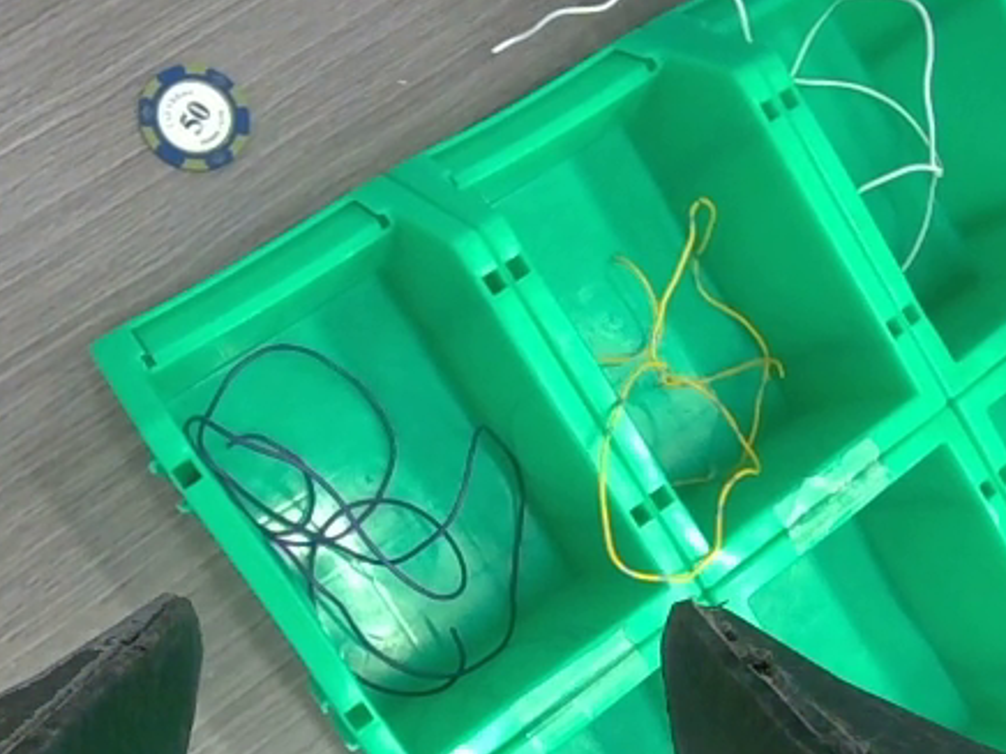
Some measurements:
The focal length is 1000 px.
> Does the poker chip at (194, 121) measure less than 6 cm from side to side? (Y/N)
Y.
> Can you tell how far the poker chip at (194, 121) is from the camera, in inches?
Roughly 15 in.
